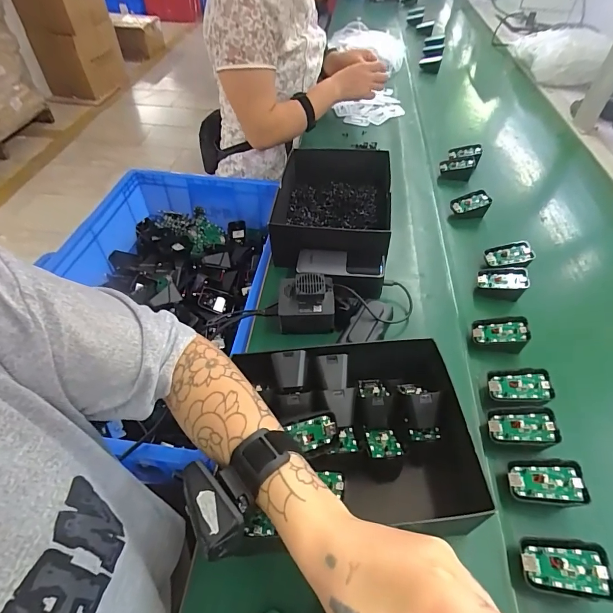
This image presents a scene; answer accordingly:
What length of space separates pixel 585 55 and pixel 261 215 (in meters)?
1.117

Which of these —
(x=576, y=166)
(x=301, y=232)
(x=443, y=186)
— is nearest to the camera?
(x=301, y=232)

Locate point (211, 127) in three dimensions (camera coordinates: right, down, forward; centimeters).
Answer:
(-26.0, -49.0, 103.2)

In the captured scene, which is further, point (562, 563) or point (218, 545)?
point (562, 563)

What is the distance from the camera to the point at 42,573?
7.98 inches

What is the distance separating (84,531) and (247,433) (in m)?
0.119

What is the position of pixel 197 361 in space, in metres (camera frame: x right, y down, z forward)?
(-0.097, 0.049, 0.336)

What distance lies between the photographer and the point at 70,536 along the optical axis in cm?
22.4

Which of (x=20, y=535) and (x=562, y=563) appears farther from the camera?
(x=562, y=563)

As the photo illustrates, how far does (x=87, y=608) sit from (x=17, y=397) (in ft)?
0.452

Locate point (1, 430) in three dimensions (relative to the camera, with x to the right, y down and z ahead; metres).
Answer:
(-0.167, 0.068, 0.207)

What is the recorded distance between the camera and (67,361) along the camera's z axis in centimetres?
26.2

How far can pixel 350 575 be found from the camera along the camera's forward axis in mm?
227

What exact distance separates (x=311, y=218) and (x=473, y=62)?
173.3cm

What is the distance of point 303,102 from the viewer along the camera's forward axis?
85.4cm

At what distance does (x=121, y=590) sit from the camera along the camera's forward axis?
27.4 cm

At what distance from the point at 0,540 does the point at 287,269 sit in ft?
1.658

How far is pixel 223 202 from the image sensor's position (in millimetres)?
925

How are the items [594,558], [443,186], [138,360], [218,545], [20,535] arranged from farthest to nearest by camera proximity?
[443,186]
[594,558]
[138,360]
[218,545]
[20,535]

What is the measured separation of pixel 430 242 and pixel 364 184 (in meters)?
0.172

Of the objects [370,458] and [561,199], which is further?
[561,199]

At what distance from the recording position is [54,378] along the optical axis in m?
0.253

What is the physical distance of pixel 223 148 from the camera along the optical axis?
1.011 metres
